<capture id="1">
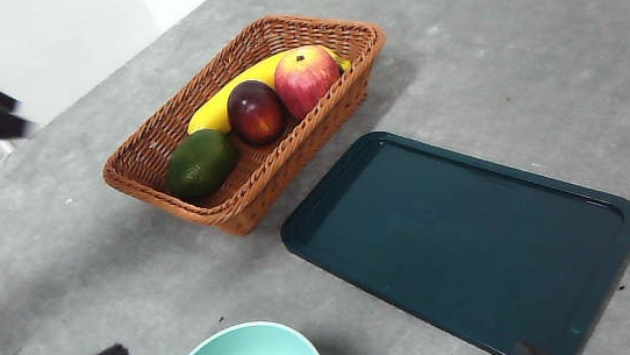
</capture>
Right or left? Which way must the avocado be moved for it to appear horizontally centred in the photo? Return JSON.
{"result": "right"}
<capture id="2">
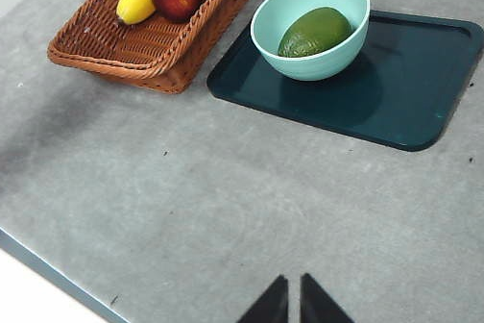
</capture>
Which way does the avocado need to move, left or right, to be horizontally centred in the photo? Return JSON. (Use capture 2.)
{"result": "left"}
